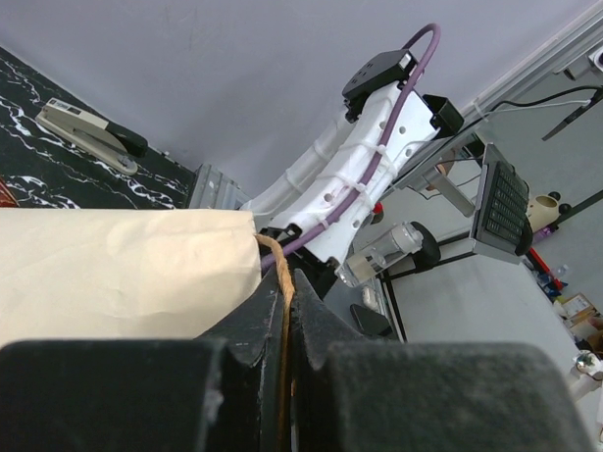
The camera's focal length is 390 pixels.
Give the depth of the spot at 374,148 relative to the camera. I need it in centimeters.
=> Approximately 33.9 centimeters
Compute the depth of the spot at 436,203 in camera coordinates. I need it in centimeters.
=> Approximately 264.0 centimeters
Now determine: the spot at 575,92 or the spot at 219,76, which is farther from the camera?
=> The spot at 219,76
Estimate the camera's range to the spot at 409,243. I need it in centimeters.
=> Approximately 83.5 centimeters
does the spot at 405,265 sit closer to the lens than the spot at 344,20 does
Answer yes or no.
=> No
